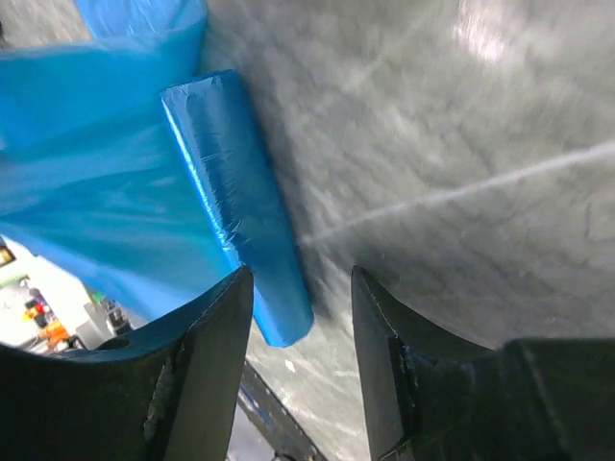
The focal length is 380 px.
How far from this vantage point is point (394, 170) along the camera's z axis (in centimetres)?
11.3

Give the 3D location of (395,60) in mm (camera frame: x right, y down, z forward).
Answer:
(21, -43, 96)

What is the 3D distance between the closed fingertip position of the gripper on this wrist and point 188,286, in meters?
0.05

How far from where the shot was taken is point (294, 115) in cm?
13.3

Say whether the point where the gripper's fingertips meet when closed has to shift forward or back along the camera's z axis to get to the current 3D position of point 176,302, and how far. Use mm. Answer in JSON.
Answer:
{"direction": "forward", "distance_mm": 20}

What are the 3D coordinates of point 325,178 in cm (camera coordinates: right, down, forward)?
(0.4, -1.8, 13.7)

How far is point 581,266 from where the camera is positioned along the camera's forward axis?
0.289 feet

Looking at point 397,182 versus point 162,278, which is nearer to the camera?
point 397,182

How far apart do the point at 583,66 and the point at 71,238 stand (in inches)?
6.40

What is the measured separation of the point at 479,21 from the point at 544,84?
1.9 centimetres

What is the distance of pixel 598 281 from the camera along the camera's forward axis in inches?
3.44

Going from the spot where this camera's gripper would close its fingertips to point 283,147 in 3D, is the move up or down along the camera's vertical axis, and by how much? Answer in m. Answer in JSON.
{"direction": "up", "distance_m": 0.050}

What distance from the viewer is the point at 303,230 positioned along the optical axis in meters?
0.16

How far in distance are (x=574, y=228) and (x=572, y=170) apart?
0.046ft

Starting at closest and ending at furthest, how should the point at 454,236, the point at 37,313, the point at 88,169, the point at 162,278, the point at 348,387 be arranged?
1. the point at 454,236
2. the point at 88,169
3. the point at 162,278
4. the point at 348,387
5. the point at 37,313

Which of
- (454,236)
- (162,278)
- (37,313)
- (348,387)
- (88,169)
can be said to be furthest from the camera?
(37,313)

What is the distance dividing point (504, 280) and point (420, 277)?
0.03 metres

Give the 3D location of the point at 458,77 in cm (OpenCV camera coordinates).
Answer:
(3.4, -3.5, 8.7)

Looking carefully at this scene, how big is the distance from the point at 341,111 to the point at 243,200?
53 millimetres

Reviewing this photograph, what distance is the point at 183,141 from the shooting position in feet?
0.43

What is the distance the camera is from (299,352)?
0.23 m

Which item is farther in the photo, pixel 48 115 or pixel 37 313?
pixel 37 313

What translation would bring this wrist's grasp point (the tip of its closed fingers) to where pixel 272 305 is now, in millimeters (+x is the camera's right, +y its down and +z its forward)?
(-13, 15, 15)

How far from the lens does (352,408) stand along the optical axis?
218mm

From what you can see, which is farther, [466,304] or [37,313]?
[37,313]

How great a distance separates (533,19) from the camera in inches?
2.85

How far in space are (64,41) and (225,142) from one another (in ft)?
0.69
